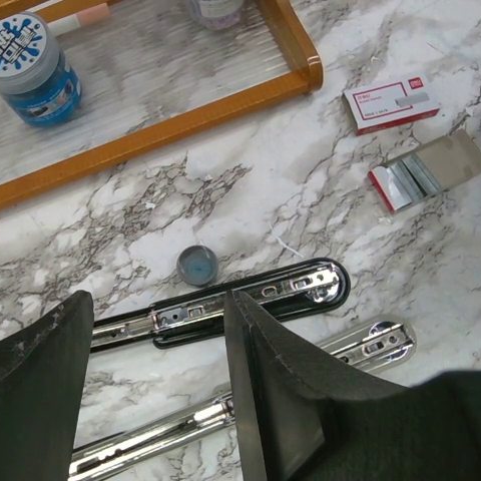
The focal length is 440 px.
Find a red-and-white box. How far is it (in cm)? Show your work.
Pixel: (394, 102)
Edge pixels: (351, 113), (432, 92)
Size in the image = √((432 - 351)² + (113 - 92)²) = 84 px
Actual size ≈ 6.9 cm
Depth = focal length × actual size / size in the image = 440 × 6.9 / 84 = 36.1 cm
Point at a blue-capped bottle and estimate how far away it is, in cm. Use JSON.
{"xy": [19, 57], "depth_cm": 33.0}
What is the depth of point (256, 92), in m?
0.365
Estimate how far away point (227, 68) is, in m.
0.400
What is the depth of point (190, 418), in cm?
30.4
